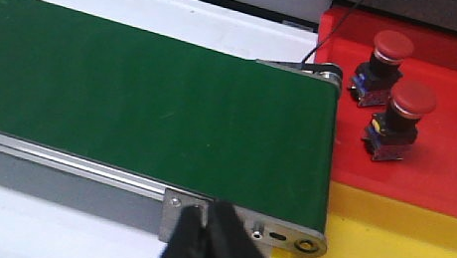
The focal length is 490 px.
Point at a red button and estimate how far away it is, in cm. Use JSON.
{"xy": [414, 98], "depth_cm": 41.5}
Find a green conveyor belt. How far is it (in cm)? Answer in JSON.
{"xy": [171, 111], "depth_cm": 37.7}
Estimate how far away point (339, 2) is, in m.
0.554
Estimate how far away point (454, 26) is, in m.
0.527
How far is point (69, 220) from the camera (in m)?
0.380
